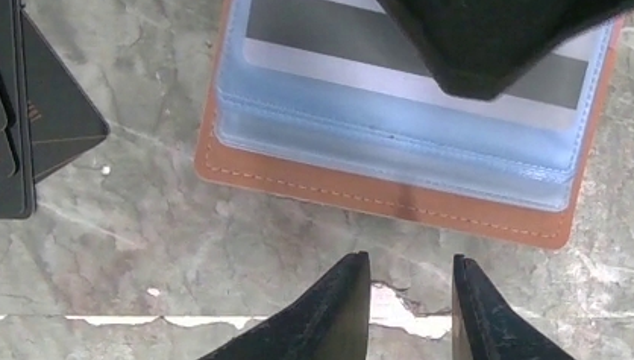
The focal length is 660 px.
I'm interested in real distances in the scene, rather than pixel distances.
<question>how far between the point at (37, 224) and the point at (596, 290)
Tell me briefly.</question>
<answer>Roughly 0.161m in a straight line.</answer>
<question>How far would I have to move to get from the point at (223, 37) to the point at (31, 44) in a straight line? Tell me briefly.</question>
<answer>Best guess: 0.054m.</answer>
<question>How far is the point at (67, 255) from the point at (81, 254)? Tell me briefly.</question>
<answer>About 0.004m.</answer>
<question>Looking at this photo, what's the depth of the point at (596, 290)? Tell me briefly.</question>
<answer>Approximately 0.186m.</answer>
